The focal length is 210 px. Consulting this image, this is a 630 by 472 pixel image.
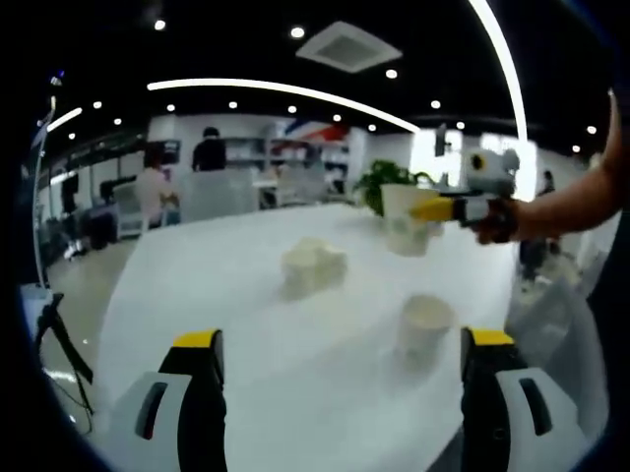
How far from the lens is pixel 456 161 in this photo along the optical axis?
15.242 ft

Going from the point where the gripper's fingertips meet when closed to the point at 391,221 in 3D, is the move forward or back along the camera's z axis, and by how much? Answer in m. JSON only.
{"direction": "forward", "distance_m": 0.121}

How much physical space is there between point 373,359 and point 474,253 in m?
0.674

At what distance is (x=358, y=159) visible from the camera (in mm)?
6522

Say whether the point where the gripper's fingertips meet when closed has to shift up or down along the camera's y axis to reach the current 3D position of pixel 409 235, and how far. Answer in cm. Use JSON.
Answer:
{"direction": "up", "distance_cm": 5.8}

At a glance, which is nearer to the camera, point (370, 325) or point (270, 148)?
point (370, 325)

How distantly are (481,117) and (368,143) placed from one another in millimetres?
4030

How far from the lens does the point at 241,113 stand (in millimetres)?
4078

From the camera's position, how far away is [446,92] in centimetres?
303.2

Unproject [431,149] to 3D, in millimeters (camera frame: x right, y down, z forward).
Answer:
(2692, -2613, 5103)

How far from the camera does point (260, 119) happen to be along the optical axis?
14.585 feet

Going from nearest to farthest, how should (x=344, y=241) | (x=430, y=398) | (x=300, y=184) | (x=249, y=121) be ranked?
(x=430, y=398) → (x=344, y=241) → (x=300, y=184) → (x=249, y=121)

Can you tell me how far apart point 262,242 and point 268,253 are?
9.8 centimetres

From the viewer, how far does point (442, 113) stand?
393.6 centimetres

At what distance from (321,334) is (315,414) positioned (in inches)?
5.71

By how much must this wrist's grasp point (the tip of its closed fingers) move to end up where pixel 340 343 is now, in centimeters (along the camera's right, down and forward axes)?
(0.8, 10.9, 17.8)

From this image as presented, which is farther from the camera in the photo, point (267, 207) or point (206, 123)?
point (206, 123)

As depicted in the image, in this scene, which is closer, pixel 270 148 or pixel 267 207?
pixel 267 207

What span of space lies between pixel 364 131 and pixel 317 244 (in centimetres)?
709.5

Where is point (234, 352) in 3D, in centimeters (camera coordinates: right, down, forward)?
(-15.3, 16.6, 25.7)

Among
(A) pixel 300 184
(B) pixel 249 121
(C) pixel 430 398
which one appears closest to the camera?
(C) pixel 430 398

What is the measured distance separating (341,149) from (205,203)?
577.1 cm

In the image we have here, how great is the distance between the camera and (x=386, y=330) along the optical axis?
1.087 ft

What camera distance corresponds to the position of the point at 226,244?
659 millimetres

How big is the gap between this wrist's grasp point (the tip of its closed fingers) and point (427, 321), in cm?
14.6

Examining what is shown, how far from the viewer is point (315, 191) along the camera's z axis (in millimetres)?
2843

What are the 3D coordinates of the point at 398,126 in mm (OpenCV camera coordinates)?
(1927, -3626, 5655)
